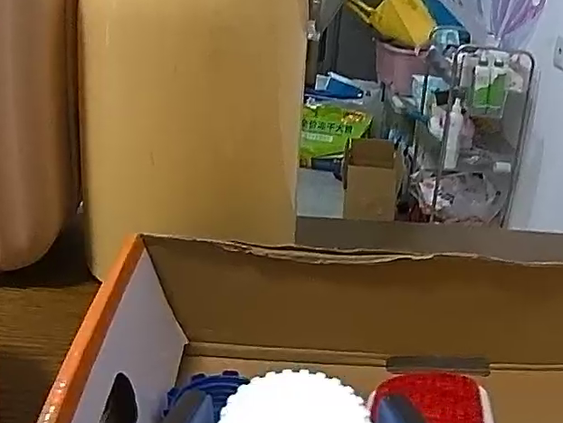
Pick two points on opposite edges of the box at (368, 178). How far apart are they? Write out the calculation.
True size ≈ 18.0 cm
Opposite edges: (342, 177), (401, 181)
Apparent size = √((401 − 342)² + (181 − 177)²) = 59 px
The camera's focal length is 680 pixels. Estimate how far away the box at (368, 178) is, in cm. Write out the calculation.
Depth = focal length × true size / apparent size = 680 × 18.0 / 59 = 207.5 cm
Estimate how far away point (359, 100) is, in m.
2.702
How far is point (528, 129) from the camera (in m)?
1.911
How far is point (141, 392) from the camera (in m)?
0.274
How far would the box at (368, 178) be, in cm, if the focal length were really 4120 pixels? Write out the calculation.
Depth = focal length × true size / apparent size = 4120 × 18.0 / 59 = 1256.9 cm
